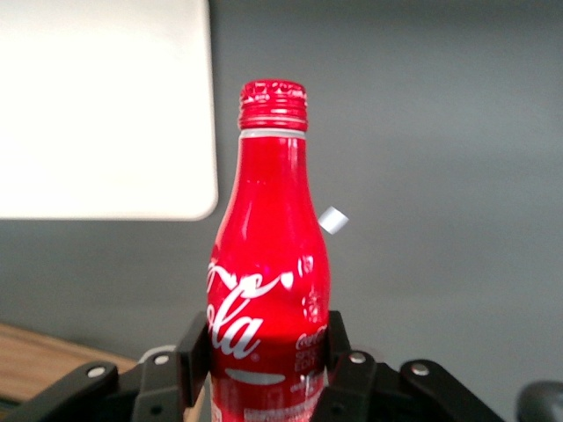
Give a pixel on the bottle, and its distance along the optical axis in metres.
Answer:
(268, 265), 0.122 metres

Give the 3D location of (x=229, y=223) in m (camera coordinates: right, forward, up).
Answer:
(-0.022, 0.132, -0.005)

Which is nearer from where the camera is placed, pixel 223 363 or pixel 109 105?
pixel 223 363

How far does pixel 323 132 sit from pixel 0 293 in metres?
0.473

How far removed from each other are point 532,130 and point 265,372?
0.448 meters

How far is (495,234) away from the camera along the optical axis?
1.464ft

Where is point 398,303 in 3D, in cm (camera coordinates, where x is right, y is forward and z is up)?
(15.8, 47.2, -12.9)

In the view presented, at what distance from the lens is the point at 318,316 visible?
0.129m

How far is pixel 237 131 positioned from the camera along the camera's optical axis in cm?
39.7

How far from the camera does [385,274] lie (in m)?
0.457

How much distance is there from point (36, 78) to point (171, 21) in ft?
0.543

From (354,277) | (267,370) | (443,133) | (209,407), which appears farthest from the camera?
(209,407)

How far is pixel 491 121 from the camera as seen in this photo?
0.404 meters

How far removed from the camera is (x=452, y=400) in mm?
85

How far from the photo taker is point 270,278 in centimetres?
12.1

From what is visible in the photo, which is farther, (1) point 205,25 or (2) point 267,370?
(1) point 205,25

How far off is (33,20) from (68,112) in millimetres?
95

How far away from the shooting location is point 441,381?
3.67 inches
